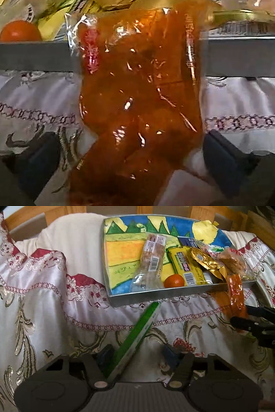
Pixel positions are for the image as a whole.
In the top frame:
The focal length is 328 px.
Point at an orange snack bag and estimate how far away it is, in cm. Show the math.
Position in the image: (140, 96)
Opposite edges: (80, 96), (200, 106)
Span in pixels = √((200 - 80)² + (106 - 96)²) = 120 px
Real span ≈ 5.4 cm
Depth = focal length × real span / span in pixels = 328 × 5.4 / 120 = 14.8 cm
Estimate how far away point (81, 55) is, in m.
0.15
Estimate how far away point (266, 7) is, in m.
0.16
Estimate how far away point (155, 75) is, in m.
0.14
